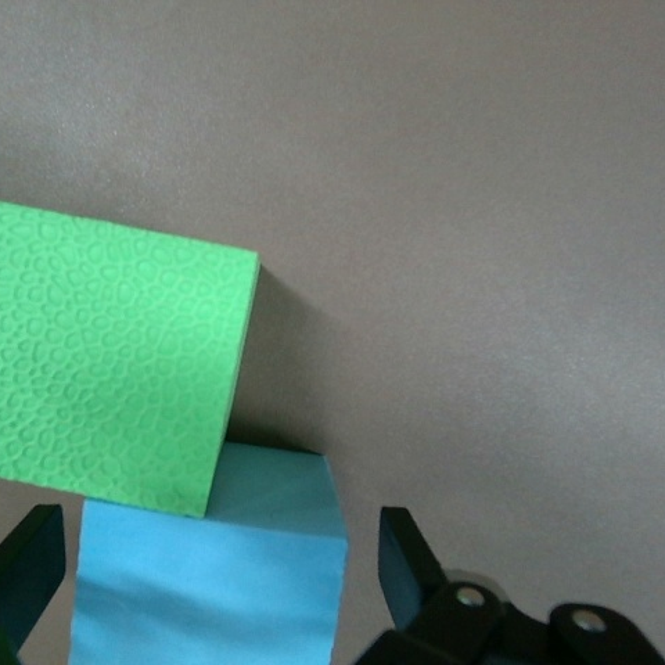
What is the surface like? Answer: Plain, smooth and grey
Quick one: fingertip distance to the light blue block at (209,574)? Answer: 4.5 cm.
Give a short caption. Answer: Gripper near green and blue blocks
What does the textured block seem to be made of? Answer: Foam
